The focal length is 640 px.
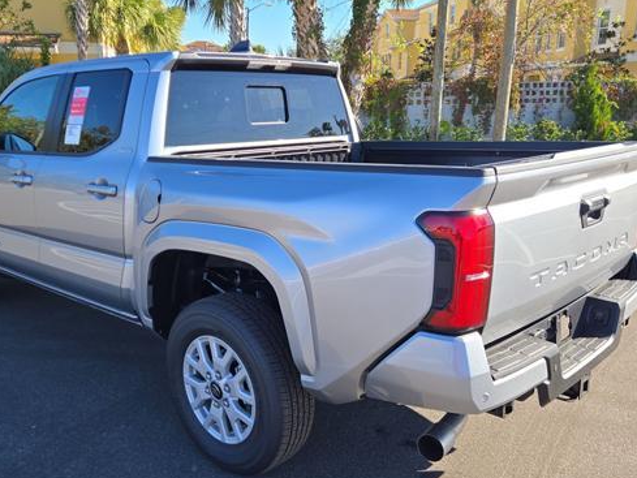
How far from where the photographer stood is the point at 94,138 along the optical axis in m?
3.62

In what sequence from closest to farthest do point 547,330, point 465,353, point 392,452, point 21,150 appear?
point 465,353 → point 547,330 → point 392,452 → point 21,150

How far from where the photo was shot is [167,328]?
3.46 m

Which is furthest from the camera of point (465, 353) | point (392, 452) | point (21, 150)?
point (21, 150)

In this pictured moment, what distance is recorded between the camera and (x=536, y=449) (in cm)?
325

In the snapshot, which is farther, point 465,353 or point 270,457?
point 270,457

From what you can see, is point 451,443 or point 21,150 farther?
point 21,150

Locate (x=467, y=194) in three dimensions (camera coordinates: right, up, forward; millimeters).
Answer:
(487, 144, 2155)

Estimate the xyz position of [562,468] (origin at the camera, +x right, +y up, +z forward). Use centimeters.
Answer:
(116, -109, 309)

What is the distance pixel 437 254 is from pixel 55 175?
100 inches

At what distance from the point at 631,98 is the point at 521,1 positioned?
4.96 m

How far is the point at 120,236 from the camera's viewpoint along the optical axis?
338cm

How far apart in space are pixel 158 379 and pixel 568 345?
2407mm

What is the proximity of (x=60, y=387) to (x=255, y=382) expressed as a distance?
1.72m

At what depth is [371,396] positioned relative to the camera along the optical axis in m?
2.49

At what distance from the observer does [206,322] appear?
2.89 meters

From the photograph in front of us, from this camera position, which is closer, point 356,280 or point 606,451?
point 356,280

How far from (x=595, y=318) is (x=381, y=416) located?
1.25 metres

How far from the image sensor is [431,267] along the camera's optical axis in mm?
2210

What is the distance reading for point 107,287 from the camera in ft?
11.7

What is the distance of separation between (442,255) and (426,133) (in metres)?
16.6

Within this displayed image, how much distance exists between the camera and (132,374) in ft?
13.2

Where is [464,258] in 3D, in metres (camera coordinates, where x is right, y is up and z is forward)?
(0.49, -0.07, 2.18)
